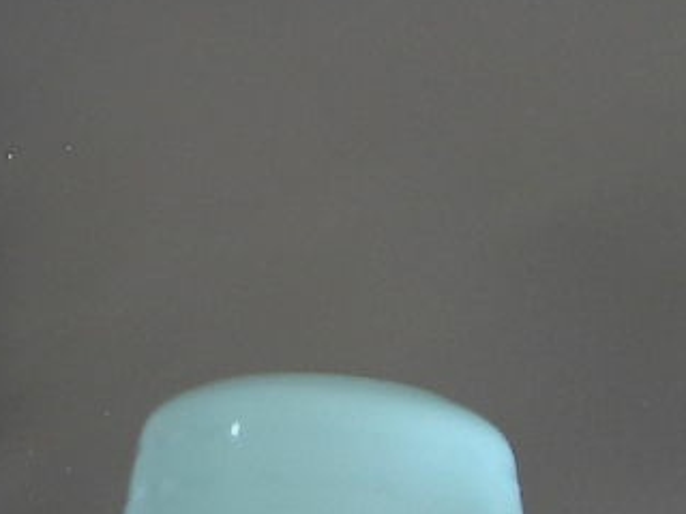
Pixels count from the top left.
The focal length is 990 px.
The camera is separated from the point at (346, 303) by 0.437 m.
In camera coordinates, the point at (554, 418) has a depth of 0.415 m.
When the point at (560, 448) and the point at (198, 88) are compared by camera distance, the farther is the point at (198, 88).
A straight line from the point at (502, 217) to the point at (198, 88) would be 0.160 m long.
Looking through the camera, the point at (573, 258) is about 0.441 m away.
